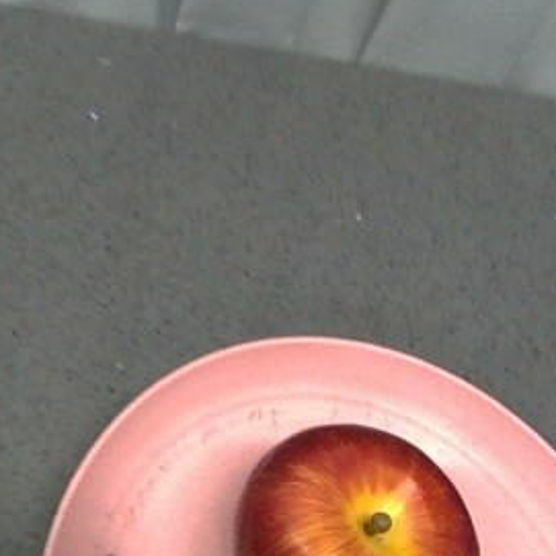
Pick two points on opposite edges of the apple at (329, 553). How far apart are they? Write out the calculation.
True size ≈ 7.8 cm
Edge pixels: (234, 553), (479, 553)
Size in the image = 479 - 234 = 245 px
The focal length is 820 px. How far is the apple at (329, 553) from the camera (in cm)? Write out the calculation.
Depth = focal length × true size / size in the image = 820 × 7.8 / 245 = 26.1 cm
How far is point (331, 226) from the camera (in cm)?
44.5
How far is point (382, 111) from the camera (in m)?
0.520
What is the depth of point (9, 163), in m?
0.443
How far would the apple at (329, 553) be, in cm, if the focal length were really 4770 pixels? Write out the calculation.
Depth = focal length × true size / size in the image = 4770 × 7.8 / 245 = 151.9 cm
